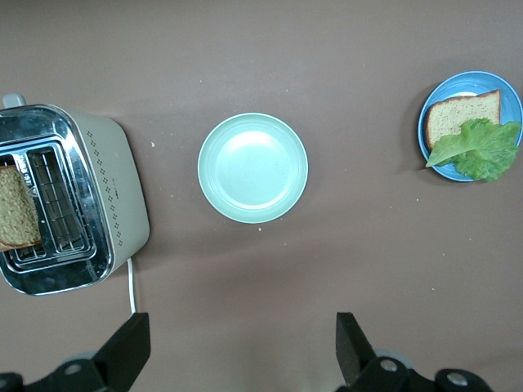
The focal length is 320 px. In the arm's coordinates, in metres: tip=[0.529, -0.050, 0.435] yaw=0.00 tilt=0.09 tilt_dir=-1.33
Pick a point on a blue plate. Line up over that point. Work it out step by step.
Blue plate: at (253, 167)
Where the gripper would land: (253, 191)
Gap right in the picture ~ 0.001 m
Gap up in the picture ~ 0.046 m
Picture right, in the arm's axes = (cos(yaw), sin(yaw)) = (cos(0.00), sin(0.00)) = (1.000, 0.000)
Picture up, in the arm's axes = (-sin(yaw), cos(yaw)) = (0.000, 1.000)
Move = gap right * picture right + gap up * picture up = 0.001 * (1.000, 0.000) + 0.046 * (0.000, 1.000) = (0.001, 0.046) m
Target = tip + move = (0.529, -0.050) + (0.001, 0.046) = (0.530, -0.004) m
Length of the move = sqrt(0.001**2 + 0.046**2) = 0.046 m
Lined up to begin with (within 0.02 m)? 0.046 >= 0.02, so no
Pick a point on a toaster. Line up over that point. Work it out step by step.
Toaster: at (71, 155)
Where the gripper would land: (253, 191)
Gap right in the picture ~ -0.229 m
Gap up in the picture ~ 0.079 m
Picture right, in the arm's axes = (cos(yaw), sin(yaw)) = (cos(0.00), sin(0.00)) = (1.000, 0.000)
Picture up, in the arm's axes = (-sin(yaw), cos(yaw)) = (0.000, 1.000)
Move = gap right * picture right + gap up * picture up = -0.229 * (1.000, 0.000) + 0.079 * (0.000, 1.000) = (-0.229, 0.079) m
Target = tip + move = (0.529, -0.050) + (-0.229, 0.079) = (0.300, 0.029) m
Length of the move = sqrt((-0.229)**2 + 0.079**2) = 0.242 m
Lined up to begin with (within 0.02 m)? 0.242 >= 0.02, so no
